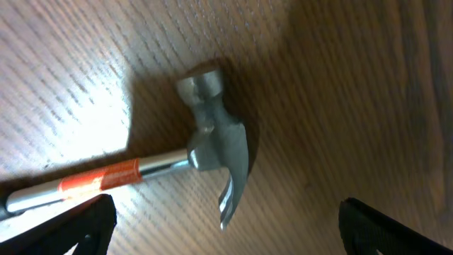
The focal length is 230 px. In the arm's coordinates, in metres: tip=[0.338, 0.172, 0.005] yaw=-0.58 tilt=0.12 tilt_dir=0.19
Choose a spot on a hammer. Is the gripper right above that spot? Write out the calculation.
Hammer: pixel (216, 151)
Where the gripper would land: (224, 197)
Error right in the image ≈ -0.004 m
Error up in the image ≈ 0.026 m
Image right, in the arm's axes = (cos(yaw), sin(yaw)) = (cos(-0.58), sin(-0.58)) = (0.836, -0.548)
Image up, in the arm's axes = (-sin(yaw), cos(yaw)) = (0.548, 0.836)
Move = error right × image right + error up × image up = -0.004 × (0.836, -0.548) + 0.026 × (0.548, 0.836) = (0.011, 0.024) m
Goal = tip + move = (0.338, 0.172) + (0.011, 0.024) = (0.349, 0.196) m
Length of the move = √(0.011² + 0.024²) = 0.026 m
Lined up (within 0.02 m)? 0.026 ≥ 0.02, so no
